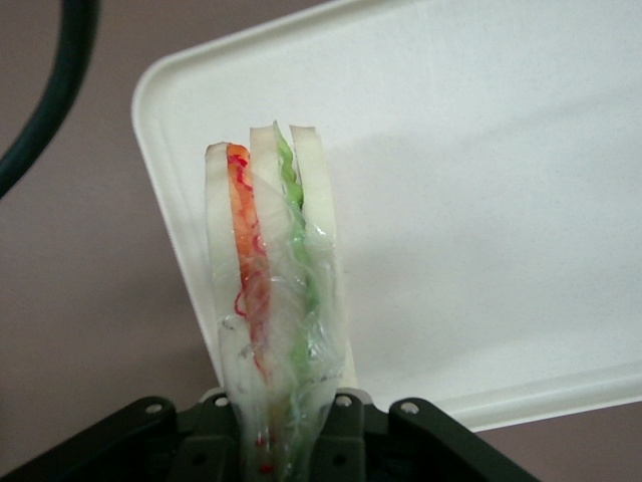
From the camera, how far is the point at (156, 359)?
about 10.6 inches
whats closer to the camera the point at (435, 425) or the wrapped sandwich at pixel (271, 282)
the point at (435, 425)
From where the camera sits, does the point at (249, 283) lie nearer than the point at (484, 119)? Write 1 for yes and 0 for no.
1
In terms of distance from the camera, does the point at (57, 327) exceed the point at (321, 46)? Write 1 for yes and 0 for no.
1
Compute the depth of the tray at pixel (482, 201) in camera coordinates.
about 9.1 inches
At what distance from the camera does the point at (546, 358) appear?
about 9.6 inches
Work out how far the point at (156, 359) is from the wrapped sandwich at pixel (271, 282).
about 7.1 inches
